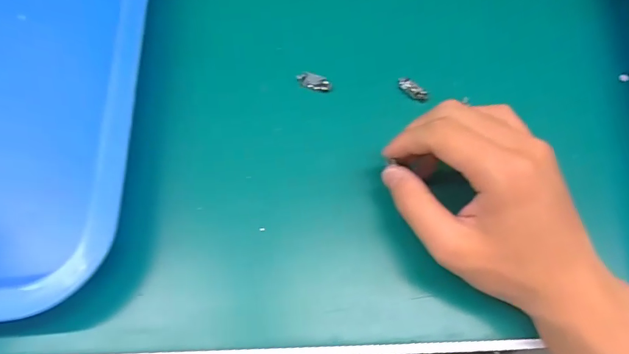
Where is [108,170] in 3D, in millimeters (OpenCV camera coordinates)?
(-121, -4, 237)

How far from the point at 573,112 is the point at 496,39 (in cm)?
9.5

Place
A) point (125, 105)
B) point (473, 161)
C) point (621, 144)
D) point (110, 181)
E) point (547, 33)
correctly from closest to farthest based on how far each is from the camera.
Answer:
point (473, 161)
point (110, 181)
point (125, 105)
point (621, 144)
point (547, 33)

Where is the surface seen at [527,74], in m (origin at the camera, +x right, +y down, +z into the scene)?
(0.194, -0.093, 0.371)

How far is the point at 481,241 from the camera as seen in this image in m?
0.217

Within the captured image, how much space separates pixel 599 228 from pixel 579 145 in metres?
0.069

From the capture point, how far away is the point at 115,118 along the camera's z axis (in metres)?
0.253

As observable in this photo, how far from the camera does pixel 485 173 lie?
205 millimetres

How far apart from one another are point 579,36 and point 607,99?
6.7 cm

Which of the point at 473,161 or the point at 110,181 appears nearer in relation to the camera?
the point at 473,161

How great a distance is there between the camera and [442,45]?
1.258 feet

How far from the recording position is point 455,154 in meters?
0.213

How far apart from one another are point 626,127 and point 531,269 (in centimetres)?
19.7

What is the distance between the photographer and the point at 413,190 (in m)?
0.240

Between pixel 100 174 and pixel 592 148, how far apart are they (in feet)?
1.199

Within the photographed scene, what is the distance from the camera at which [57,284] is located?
0.691ft

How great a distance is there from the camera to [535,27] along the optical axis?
377mm

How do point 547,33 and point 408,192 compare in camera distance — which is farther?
point 547,33

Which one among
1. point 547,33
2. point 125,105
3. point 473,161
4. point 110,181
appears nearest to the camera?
point 473,161

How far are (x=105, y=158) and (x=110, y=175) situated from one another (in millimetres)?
12

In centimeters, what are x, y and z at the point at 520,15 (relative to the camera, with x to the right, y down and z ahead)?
(19.3, -15.1, 38.0)

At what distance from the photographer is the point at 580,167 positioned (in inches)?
13.24
